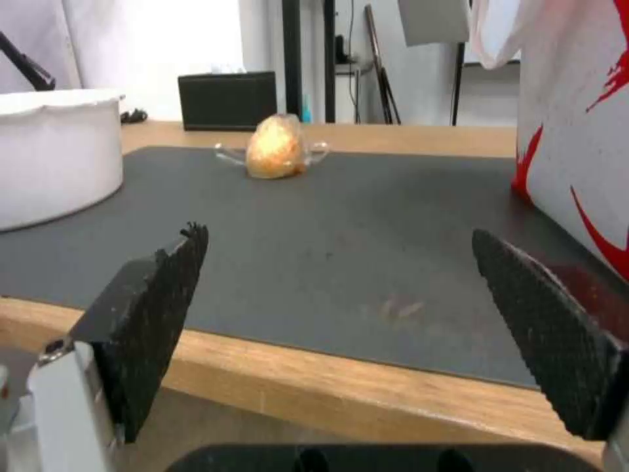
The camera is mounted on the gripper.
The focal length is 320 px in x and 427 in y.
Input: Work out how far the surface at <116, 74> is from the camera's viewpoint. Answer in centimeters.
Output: about 93.6 cm
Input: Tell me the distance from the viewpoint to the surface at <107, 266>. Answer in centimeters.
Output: about 29.1 cm
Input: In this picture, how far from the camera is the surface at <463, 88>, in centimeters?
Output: about 266.3 cm
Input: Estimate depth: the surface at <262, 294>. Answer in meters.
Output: about 0.250 m
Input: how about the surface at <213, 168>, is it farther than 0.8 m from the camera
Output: no
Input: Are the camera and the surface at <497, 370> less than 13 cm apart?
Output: no
